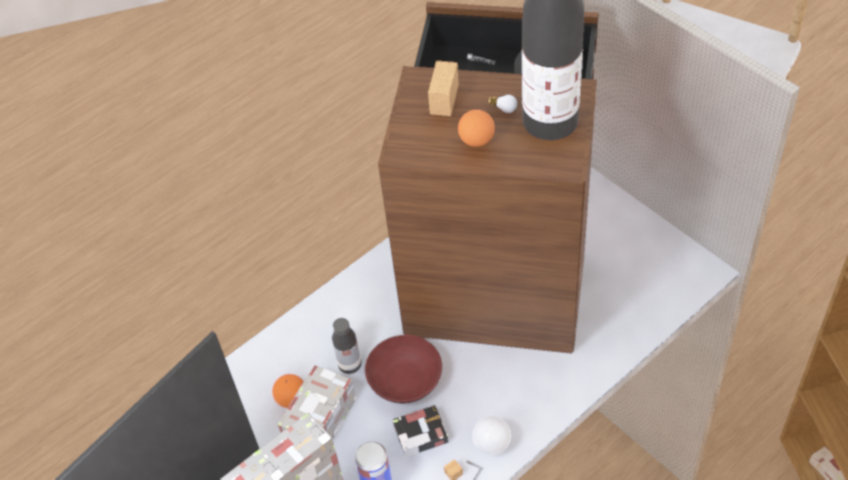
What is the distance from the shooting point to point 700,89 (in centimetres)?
198.8

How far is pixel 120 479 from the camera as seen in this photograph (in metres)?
1.66

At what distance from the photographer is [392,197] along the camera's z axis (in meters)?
1.85

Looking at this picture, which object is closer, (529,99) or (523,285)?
(529,99)

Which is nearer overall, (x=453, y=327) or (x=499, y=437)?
(x=499, y=437)

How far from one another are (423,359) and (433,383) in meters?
0.06

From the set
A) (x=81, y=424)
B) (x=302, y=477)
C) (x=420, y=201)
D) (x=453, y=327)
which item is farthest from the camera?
(x=81, y=424)

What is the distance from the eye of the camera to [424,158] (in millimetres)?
1799

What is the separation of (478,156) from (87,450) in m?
0.72

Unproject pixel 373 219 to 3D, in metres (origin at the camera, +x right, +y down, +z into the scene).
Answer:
(-0.155, -0.063, 3.538)

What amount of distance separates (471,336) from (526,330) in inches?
4.32

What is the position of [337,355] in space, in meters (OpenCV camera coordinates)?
(-0.157, 0.210, 2.093)

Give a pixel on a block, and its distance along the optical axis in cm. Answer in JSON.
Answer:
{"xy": [453, 470], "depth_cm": 197.4}

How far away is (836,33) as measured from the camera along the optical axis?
12.802 ft

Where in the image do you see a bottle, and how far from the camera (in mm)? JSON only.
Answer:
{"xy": [346, 347], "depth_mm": 2062}

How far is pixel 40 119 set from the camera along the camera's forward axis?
3903mm

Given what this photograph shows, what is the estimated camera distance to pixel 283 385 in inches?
81.15

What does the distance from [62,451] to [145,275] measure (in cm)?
59.8

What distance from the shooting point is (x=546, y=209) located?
1811 mm
